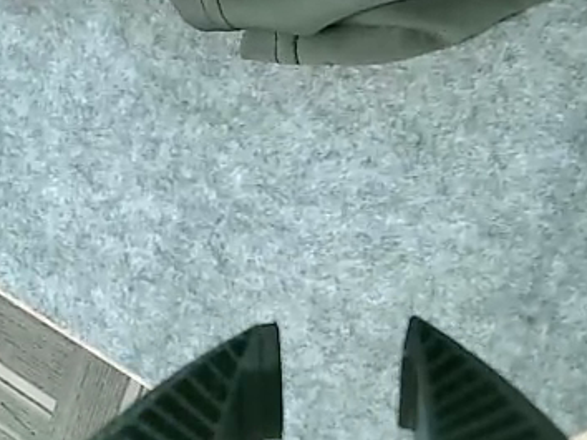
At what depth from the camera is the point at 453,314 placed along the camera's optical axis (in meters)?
0.22

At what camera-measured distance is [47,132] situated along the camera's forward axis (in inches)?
11.03

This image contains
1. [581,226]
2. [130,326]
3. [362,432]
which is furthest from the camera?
[130,326]

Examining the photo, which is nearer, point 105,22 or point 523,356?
point 523,356

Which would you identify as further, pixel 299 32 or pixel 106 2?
pixel 106 2

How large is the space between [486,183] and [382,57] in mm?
47

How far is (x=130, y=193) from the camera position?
26.6 centimetres

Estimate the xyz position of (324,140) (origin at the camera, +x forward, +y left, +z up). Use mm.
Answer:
(232, -10, 25)

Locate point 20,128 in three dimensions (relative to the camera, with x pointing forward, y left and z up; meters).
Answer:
(0.286, 0.102, 0.034)

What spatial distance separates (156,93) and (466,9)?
111mm

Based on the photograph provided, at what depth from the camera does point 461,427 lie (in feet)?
0.31

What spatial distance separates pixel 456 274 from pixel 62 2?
0.17m

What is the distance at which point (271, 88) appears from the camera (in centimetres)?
23.9

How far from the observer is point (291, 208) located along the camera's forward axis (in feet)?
0.78

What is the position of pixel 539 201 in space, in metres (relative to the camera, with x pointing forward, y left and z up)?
(0.205, -0.068, 0.005)

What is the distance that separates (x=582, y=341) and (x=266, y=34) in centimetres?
12.5

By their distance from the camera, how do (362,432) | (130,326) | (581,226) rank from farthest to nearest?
(130,326), (362,432), (581,226)

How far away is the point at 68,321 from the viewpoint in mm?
282

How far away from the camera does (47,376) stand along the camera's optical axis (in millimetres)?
1114

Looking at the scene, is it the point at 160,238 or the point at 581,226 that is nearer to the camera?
the point at 581,226

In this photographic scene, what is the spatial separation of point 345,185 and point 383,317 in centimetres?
4.2

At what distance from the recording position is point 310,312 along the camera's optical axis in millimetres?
238

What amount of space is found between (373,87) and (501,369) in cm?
9.1
